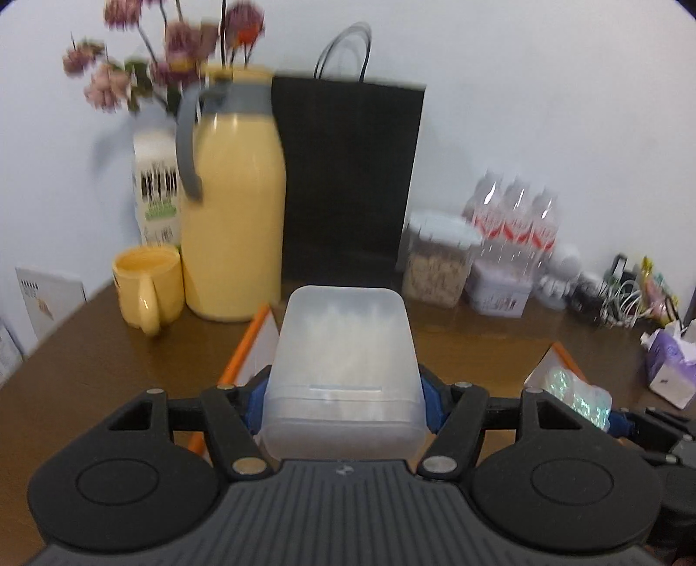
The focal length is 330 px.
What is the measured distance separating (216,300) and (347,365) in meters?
0.314

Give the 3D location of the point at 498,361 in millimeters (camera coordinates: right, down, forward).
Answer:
(174, 79, 335)

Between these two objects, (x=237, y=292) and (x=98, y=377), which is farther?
(x=237, y=292)

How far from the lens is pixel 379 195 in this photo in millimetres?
463

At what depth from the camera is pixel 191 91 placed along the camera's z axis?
25.3cm

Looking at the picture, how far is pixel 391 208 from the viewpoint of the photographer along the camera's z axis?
46.9 cm

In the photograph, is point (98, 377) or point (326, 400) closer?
point (326, 400)

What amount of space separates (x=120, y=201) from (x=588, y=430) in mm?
828

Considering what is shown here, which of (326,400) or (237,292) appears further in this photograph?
(237,292)

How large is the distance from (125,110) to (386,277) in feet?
2.161

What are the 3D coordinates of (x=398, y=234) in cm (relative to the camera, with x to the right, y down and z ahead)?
(8.0, -8.6, 48.6)

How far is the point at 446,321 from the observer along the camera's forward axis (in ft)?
1.567

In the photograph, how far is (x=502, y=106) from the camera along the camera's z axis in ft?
1.560

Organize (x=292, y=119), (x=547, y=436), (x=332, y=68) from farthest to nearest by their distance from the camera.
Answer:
(x=332, y=68) > (x=292, y=119) > (x=547, y=436)

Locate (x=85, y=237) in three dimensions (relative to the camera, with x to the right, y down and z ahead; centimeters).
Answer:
(-68.3, -14.2, 64.2)

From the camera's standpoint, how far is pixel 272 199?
1.227ft

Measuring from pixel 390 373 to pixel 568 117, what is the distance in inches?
26.08

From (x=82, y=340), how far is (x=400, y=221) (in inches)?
18.85

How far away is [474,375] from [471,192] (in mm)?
364

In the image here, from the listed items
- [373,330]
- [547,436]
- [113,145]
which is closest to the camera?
[547,436]

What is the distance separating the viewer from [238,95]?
30.4cm

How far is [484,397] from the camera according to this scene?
93 millimetres

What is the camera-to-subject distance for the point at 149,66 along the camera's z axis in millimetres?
361
